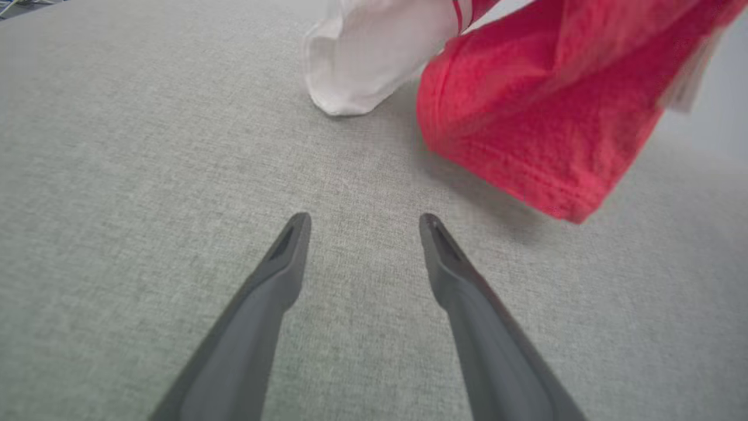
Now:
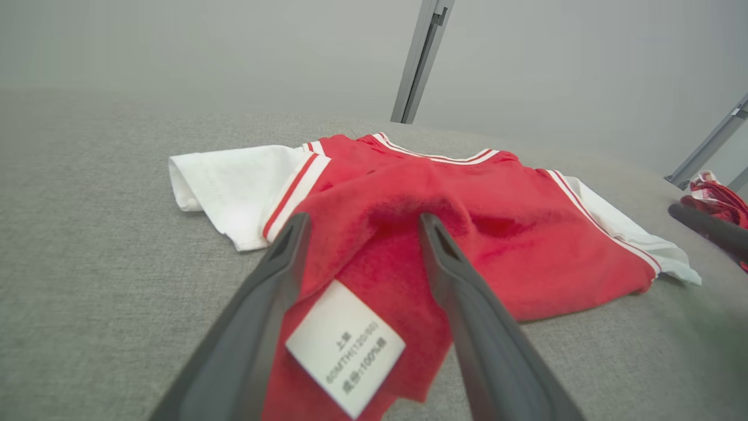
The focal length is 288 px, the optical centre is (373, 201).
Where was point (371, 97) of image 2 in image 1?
hidden
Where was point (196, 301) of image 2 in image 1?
[367, 141]
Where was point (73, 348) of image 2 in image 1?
[284, 145]
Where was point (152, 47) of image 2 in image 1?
out of view
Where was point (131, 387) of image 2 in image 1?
[327, 178]
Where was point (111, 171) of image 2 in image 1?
[289, 45]
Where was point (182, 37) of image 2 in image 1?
out of view
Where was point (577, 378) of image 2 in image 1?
[678, 293]
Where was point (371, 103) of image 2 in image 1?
hidden
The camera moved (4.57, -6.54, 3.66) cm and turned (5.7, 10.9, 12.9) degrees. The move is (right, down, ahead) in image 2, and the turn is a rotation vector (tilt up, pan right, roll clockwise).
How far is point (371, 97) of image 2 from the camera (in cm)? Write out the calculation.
In image 1: hidden, so can't triangulate
Estimated depth ≈ 65.9 cm
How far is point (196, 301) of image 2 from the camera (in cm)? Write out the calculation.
In image 1: (367, 141)
Lens distortion: small
Without the rotation = (367, 141) rotated by (-5.7, -10.9, -12.9) degrees = (302, 178)
Parallax in y = 178 − 301 = -123 px
Pixels from centre = 178 − 201 = -23 px
Depth = (focal length × move down − pixels from centre × move ahead) ÷ parallax = (288 × (-6.54) − (-23) × 3.66) ÷ (-123) = (-1883.52 − (-84.18)) ÷ (-123) = -1799.34 ÷ (-123) = 14.6 cm
